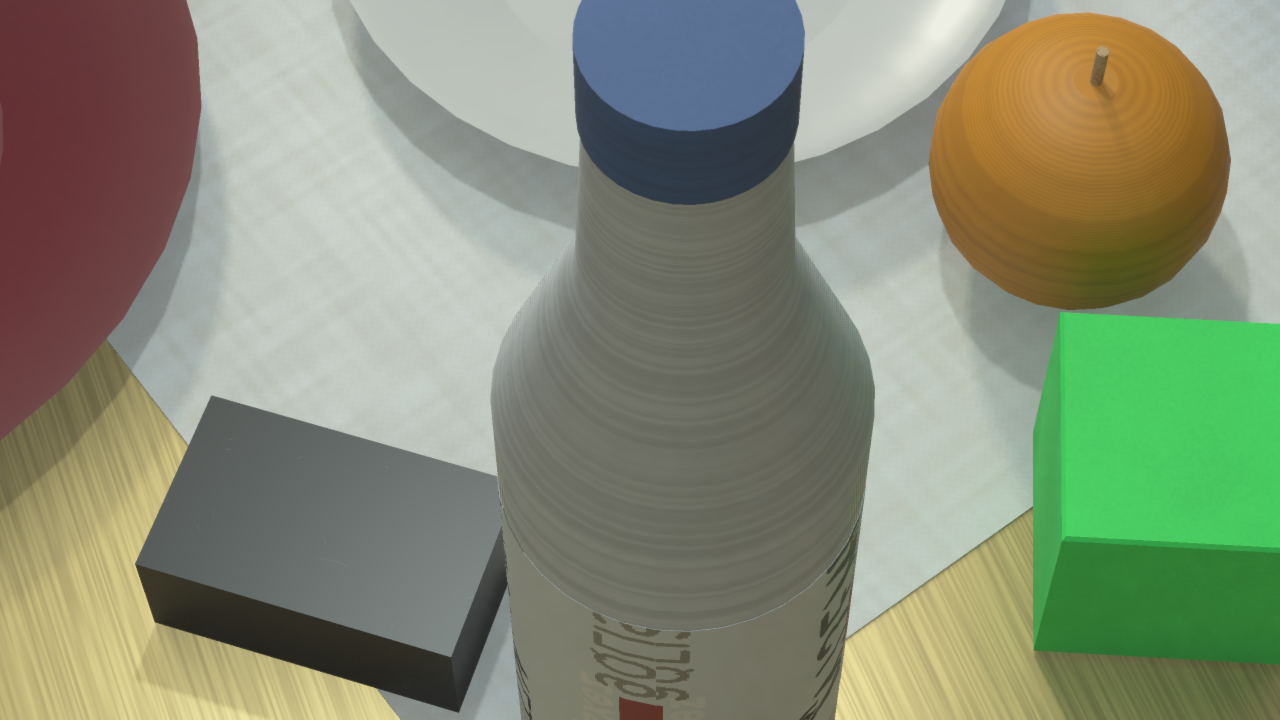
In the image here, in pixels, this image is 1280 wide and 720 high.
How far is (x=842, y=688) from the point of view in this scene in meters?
0.59

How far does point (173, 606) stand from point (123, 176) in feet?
0.33

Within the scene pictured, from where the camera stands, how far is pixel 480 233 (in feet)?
2.11

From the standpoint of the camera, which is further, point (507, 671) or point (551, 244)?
point (551, 244)

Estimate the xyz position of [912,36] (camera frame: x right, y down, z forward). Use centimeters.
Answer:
(6.0, -7.1, 65.2)

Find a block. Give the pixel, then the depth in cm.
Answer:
[329, 553], 57.4 cm

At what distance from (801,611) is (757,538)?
3.4 centimetres

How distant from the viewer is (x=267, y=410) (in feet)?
2.04

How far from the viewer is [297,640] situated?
0.58 metres

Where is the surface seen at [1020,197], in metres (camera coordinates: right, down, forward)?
(0.076, -0.032, 0.592)

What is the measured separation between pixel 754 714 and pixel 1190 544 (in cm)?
9.8

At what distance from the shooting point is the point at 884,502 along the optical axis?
60.9 centimetres

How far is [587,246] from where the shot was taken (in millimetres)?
414

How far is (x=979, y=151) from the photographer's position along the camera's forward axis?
1.957ft

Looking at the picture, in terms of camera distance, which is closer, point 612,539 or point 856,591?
point 612,539

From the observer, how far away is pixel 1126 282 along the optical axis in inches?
23.67

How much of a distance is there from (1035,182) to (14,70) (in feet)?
0.75

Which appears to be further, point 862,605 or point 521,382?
point 862,605
